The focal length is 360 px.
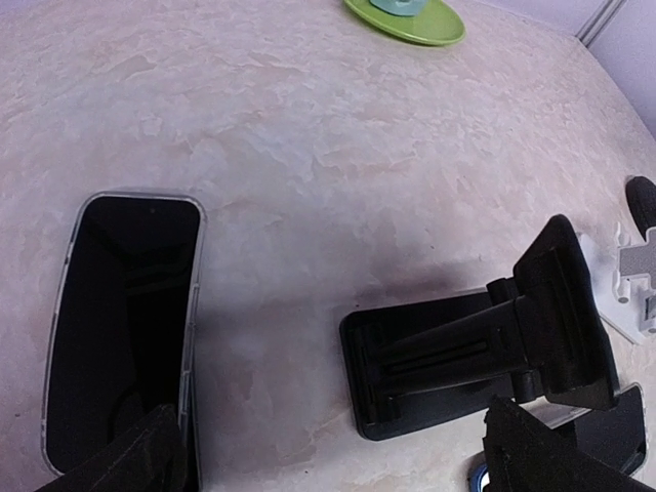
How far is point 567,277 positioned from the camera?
0.10 metres

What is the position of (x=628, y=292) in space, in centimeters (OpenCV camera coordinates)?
(23.0, 3.6, 21.0)

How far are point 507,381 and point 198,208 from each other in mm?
204

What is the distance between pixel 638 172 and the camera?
36.4cm

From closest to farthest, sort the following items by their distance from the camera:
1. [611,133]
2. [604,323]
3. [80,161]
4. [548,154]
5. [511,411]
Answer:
[511,411], [80,161], [604,323], [548,154], [611,133]

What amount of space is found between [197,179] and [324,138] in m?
0.09

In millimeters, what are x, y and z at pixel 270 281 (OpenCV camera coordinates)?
(-32, 19, 196)

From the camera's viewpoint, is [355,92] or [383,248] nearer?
[383,248]

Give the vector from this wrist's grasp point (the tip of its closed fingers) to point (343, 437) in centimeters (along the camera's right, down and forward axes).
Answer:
(0.6, 4.7, 7.4)

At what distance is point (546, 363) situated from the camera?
0.363 ft

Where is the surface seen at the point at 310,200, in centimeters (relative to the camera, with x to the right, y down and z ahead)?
(-1.2, -2.8, 22.3)

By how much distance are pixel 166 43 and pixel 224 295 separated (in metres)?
0.23

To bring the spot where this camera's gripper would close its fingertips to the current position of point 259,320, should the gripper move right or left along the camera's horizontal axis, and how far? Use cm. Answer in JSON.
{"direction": "left", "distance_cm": 3.8}

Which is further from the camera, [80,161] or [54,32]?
[54,32]

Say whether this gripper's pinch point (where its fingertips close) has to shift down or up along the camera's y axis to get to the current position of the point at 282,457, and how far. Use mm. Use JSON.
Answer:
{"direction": "down", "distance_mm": 54}

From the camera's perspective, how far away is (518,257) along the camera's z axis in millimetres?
242

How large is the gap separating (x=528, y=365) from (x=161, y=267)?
167mm

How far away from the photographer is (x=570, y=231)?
0.327 ft

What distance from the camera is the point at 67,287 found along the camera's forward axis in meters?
0.15

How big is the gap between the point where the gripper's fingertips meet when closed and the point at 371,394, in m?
0.08

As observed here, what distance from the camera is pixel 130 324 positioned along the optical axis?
0.490 ft

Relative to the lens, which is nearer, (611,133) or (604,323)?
(604,323)

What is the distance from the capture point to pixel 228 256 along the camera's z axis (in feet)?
0.65

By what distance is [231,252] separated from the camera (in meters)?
0.20

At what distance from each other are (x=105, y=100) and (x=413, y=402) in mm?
292

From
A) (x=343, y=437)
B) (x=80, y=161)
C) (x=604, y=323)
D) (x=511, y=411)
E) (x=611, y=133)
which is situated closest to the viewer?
(x=511, y=411)

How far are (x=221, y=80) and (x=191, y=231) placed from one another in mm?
146
